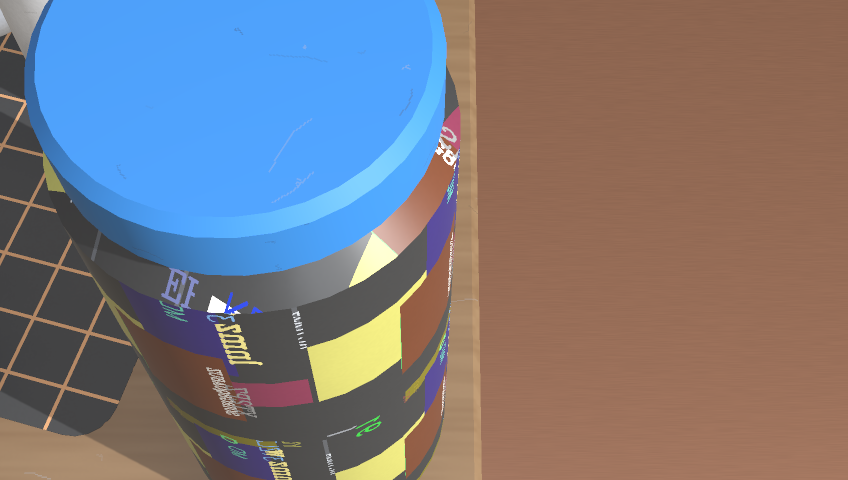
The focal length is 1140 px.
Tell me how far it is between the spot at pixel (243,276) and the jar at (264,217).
16 mm
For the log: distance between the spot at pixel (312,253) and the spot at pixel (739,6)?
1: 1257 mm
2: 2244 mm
1
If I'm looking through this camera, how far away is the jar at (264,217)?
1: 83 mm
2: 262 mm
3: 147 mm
3
